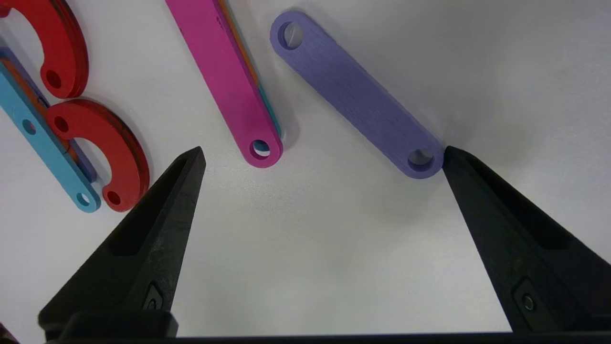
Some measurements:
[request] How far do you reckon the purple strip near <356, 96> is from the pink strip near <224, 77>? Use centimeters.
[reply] approx 5.6 centimeters
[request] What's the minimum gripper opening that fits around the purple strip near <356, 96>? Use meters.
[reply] I'd say 0.019 meters.
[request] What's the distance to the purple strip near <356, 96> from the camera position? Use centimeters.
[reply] 12.3 centimeters.
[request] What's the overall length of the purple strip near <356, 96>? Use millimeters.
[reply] Around 89 millimeters, longest side.
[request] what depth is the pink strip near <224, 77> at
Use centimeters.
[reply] I'd say 12.9 centimeters.
